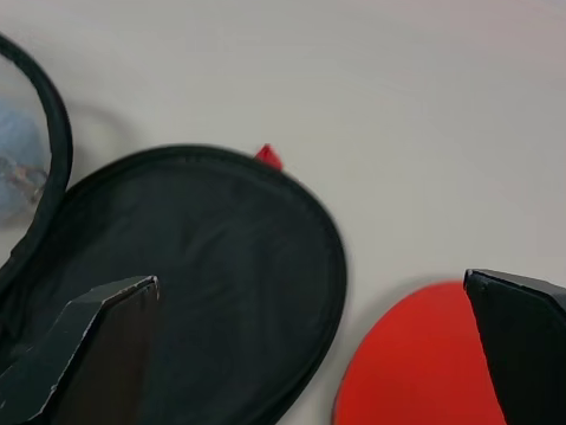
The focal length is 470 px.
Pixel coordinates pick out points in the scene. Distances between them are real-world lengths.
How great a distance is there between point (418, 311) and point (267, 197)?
0.111m

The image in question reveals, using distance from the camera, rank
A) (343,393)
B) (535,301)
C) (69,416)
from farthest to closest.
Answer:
(343,393)
(535,301)
(69,416)

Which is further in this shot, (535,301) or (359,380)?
(359,380)

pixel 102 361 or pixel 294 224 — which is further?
pixel 294 224

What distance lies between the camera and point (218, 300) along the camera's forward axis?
0.809ft

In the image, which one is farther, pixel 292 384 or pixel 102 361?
pixel 292 384

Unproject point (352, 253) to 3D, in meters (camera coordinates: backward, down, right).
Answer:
(-0.284, 0.025, 0.042)

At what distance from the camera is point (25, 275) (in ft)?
0.759

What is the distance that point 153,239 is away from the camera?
263mm

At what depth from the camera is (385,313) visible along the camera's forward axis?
0.257 metres

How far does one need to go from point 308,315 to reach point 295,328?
0.011m

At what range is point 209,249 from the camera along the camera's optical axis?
0.265m

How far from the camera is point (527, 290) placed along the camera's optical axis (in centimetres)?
8.4

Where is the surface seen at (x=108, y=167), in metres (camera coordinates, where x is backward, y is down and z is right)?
(-0.287, -0.028, -0.109)

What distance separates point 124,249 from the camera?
0.257 m

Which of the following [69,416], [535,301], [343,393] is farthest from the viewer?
[343,393]

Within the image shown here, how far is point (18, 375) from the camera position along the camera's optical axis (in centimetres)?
6.0

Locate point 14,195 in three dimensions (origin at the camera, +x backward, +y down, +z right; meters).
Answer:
(-0.250, -0.009, -0.149)

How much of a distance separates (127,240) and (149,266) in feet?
0.071

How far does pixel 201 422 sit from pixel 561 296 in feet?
0.578

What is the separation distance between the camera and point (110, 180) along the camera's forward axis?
0.283 m

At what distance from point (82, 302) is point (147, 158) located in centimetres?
23.2

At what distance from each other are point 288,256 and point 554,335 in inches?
7.87
